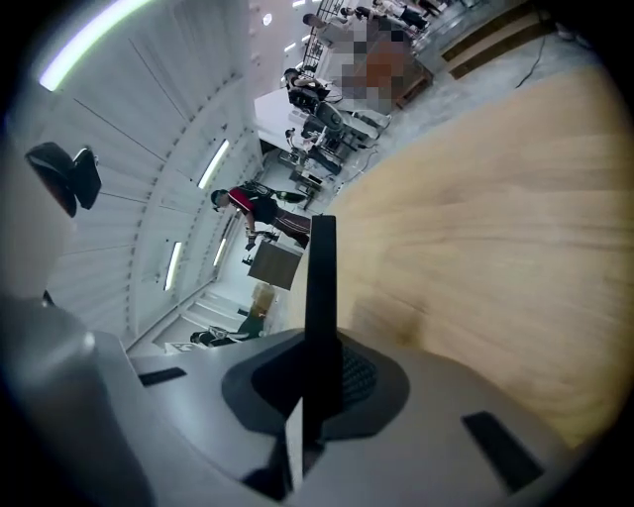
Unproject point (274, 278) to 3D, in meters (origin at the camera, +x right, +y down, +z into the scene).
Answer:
(-0.554, 0.305, 1.798)

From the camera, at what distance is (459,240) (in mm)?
110

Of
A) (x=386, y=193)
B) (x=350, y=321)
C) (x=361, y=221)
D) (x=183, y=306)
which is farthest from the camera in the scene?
(x=183, y=306)

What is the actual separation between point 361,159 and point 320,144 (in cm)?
147.1

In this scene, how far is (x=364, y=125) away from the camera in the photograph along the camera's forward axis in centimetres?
173.0

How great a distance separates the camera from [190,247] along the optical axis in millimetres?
3288

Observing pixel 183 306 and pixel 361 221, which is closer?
pixel 361 221

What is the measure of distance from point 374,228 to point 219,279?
6732 millimetres

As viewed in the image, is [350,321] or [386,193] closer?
[350,321]

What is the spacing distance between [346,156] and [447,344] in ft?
13.021

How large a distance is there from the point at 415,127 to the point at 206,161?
3.897 metres

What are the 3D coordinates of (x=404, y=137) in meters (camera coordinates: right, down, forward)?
(0.868, -1.198, 1.173)

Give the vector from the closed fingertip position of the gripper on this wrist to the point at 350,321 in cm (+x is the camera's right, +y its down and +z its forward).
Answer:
(5.3, 4.7, 10.4)

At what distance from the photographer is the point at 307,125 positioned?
2.951 metres

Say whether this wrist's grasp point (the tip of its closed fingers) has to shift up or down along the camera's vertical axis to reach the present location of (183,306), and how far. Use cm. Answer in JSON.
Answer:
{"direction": "down", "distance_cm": 152.5}

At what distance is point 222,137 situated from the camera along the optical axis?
8.508 feet

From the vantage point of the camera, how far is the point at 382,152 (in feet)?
5.022

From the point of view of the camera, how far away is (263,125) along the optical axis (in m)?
3.413

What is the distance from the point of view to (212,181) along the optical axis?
10.620ft

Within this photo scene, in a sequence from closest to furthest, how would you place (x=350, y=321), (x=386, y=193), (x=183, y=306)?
(x=350, y=321), (x=386, y=193), (x=183, y=306)

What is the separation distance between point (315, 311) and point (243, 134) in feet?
17.193

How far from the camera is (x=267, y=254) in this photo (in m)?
1.756

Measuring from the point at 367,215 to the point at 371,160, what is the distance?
1.961 meters

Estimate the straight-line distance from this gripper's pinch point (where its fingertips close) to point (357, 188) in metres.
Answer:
0.404

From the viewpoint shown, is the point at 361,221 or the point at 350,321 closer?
the point at 350,321

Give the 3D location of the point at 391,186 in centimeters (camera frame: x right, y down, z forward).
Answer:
(13.4, -12.5, 24.8)
